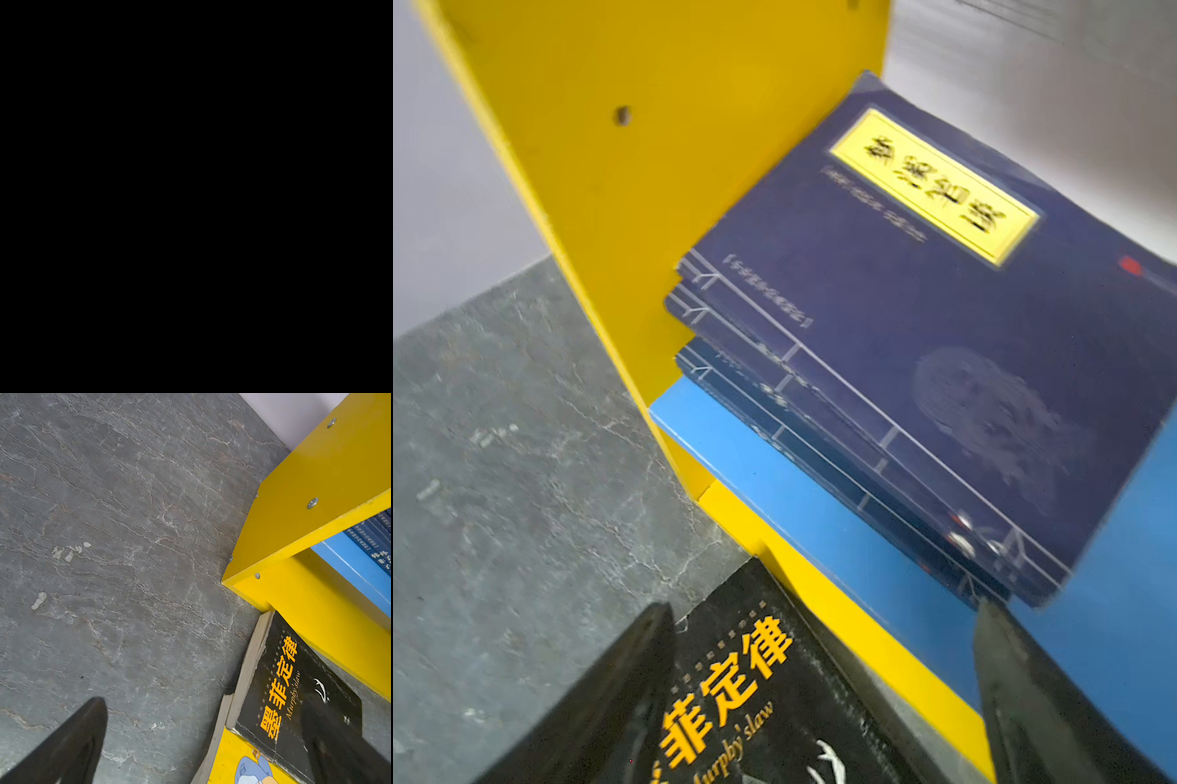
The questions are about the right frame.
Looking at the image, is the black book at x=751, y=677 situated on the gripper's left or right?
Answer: left
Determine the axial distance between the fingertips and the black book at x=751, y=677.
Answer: 0.103 meters
